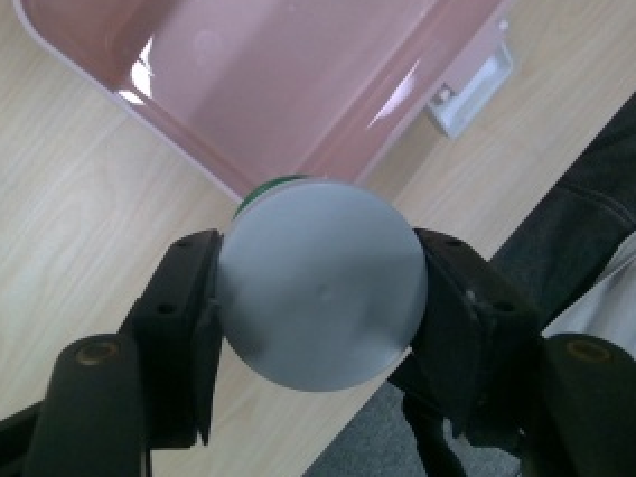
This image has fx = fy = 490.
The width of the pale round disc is 0.038 m.
